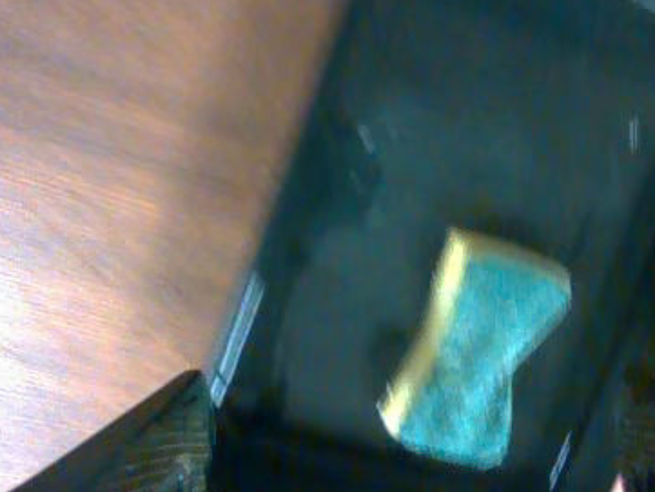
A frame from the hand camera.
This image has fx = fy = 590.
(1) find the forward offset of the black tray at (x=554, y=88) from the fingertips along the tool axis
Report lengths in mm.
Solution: 192 millimeters
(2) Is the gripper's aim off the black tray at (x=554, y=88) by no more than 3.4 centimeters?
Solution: nope
